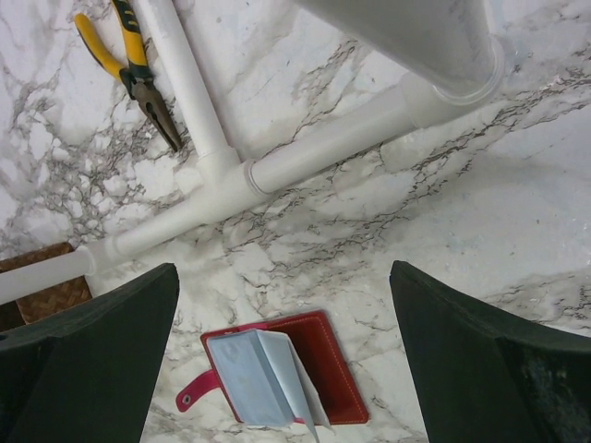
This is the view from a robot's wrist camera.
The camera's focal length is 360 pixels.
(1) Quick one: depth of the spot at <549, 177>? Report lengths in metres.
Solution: 0.202 metres
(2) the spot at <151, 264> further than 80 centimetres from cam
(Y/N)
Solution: N
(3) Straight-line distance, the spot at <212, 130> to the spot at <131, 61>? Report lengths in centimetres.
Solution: 11.0 centimetres
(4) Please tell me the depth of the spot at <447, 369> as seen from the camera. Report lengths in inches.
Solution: 3.7 inches
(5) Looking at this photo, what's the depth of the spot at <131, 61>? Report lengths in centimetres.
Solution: 31.6 centimetres
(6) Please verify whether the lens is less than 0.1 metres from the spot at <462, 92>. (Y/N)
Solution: N
